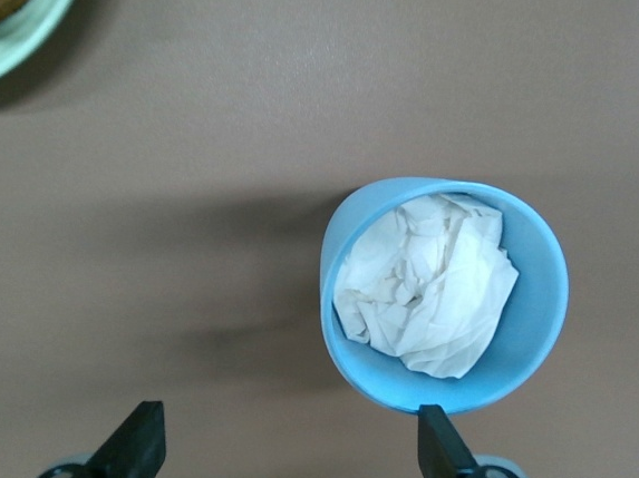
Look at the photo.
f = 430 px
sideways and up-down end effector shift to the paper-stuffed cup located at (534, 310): right: 0.086 m / up: 0.041 m
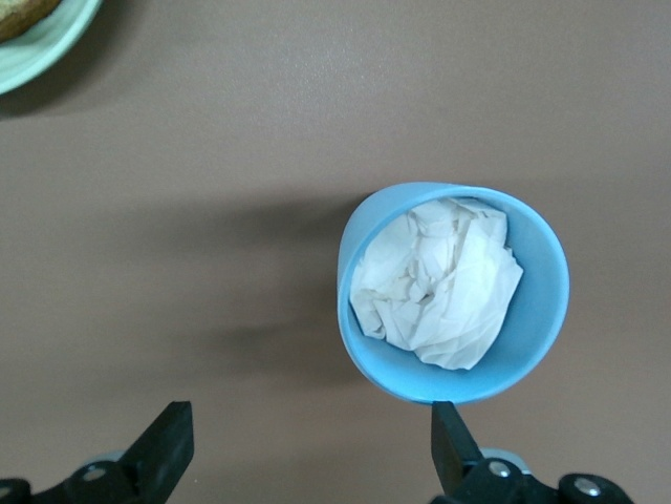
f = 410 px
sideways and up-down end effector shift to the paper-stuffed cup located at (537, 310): right: 0.085 m / up: 0.043 m
